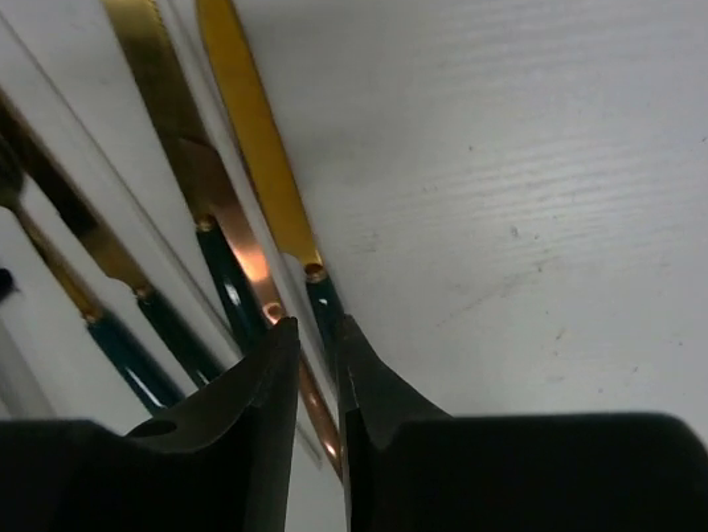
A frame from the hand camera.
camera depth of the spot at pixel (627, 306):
8.2 inches
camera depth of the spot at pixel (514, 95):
6.6 inches
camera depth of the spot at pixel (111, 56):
6.6 inches
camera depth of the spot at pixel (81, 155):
7.3 inches
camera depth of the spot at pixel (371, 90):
6.7 inches
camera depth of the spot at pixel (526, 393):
9.2 inches
